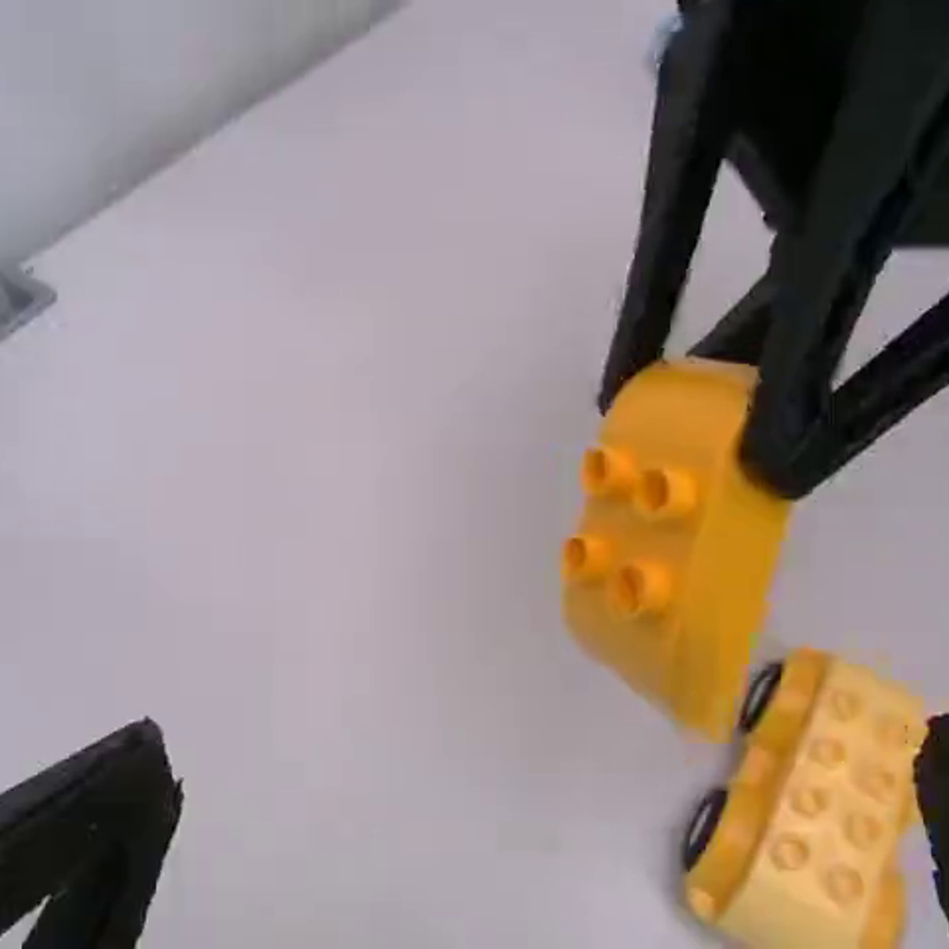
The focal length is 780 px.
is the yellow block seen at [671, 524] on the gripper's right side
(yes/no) yes
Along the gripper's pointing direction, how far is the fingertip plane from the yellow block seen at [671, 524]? About 3.5cm, forward only.
